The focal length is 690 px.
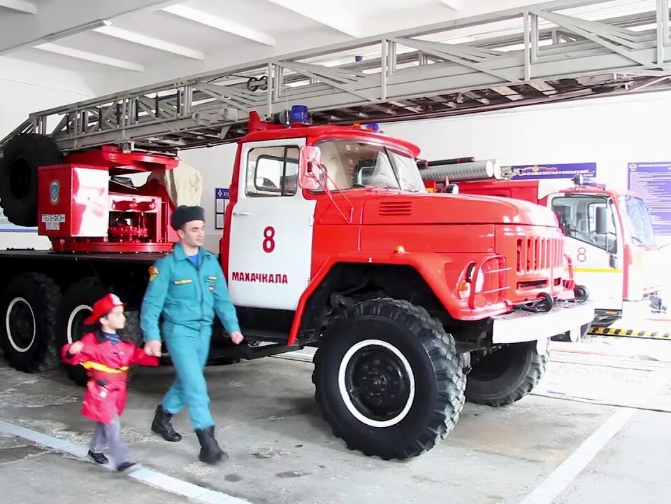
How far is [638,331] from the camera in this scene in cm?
997

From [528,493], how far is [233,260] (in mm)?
2778

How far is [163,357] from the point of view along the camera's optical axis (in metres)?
6.26

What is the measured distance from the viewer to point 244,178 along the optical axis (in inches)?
214

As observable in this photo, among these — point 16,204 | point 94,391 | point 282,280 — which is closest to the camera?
point 94,391

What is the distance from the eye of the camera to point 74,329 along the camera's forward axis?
6852mm

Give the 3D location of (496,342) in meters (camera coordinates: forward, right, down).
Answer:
(4.25, 1.00, 0.56)

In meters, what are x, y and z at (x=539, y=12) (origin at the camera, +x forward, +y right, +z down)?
(4.86, 1.45, -1.70)

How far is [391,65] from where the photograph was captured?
18.2 ft

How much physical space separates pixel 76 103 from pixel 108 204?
1301mm

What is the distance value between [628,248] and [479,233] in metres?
5.04

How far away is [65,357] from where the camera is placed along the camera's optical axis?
4.18m

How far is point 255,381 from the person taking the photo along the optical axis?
276 inches

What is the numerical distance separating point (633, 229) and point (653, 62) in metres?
5.11

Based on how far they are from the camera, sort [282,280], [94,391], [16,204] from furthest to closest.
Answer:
1. [16,204]
2. [282,280]
3. [94,391]

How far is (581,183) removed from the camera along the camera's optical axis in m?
9.06

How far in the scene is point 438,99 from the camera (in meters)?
5.46

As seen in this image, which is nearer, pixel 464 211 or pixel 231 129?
pixel 464 211

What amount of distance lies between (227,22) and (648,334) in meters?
7.43

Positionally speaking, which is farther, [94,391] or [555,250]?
[555,250]

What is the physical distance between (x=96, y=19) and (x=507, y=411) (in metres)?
6.33

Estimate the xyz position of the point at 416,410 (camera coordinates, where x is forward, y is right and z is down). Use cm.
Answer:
(432, 51, 100)

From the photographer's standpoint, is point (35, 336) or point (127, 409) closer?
point (127, 409)
